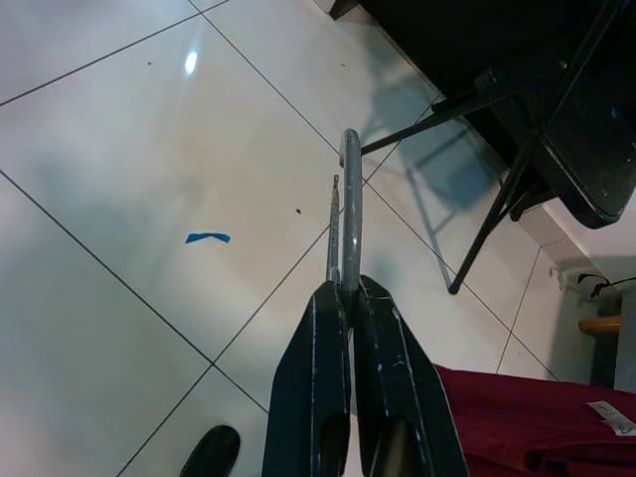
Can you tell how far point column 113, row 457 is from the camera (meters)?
about 0.609 m
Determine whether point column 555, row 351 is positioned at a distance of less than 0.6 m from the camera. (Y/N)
N
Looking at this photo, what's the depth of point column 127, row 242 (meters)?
about 0.715 m
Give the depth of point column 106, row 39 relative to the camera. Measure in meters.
about 0.812 m
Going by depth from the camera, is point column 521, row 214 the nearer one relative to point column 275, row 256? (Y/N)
N
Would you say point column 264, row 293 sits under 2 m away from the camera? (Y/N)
Y
